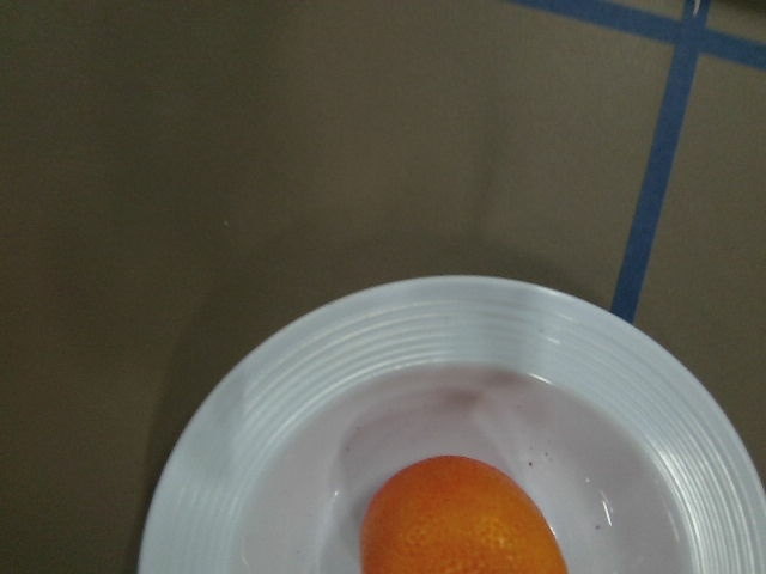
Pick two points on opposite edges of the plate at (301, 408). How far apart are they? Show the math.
Physical size ≈ 18.2 cm
Edges: (189, 425), (730, 425)
Size in the image = 730 − 189 = 541 px
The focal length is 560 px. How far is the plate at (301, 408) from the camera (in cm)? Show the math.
Distance from the camera = focal length × physical size ÷ size in the image = 560 × 18.2 ÷ 541 = 18.8 cm
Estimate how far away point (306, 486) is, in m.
0.203
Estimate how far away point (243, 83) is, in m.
0.221
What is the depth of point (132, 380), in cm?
22.0
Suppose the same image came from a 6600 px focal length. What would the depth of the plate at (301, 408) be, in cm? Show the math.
Distance from the camera = focal length × physical size ÷ size in the image = 6600 × 18.2 ÷ 541 = 222.0 cm
